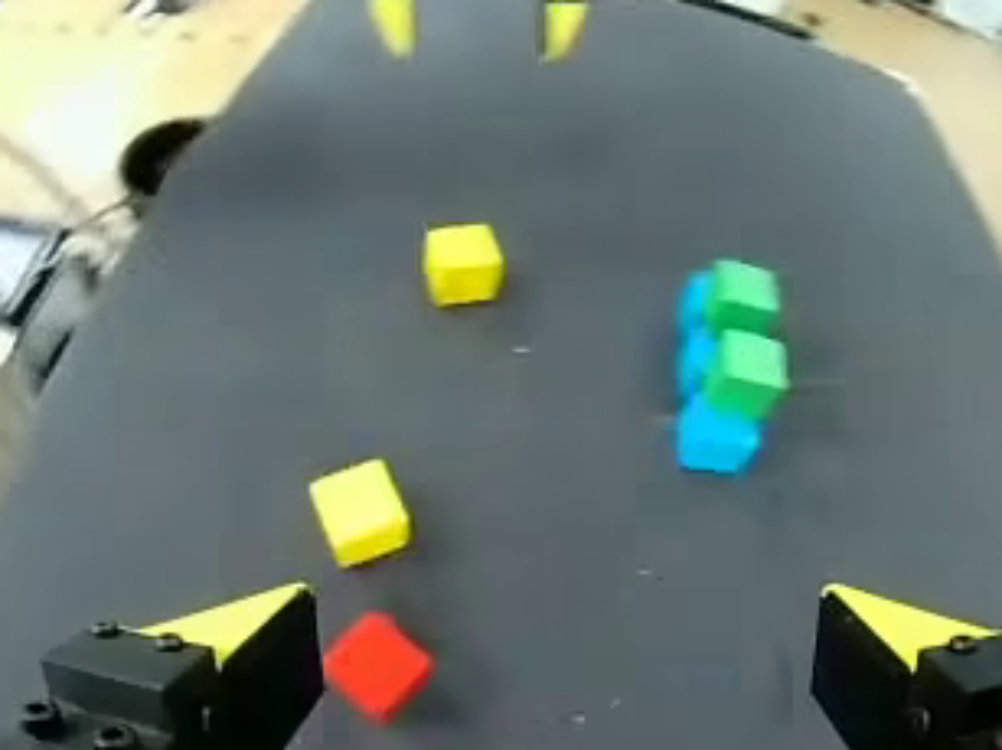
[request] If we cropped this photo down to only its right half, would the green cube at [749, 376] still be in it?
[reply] yes
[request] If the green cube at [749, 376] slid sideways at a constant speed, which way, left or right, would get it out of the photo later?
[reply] left
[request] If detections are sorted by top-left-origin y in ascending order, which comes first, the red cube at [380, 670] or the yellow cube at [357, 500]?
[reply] the yellow cube
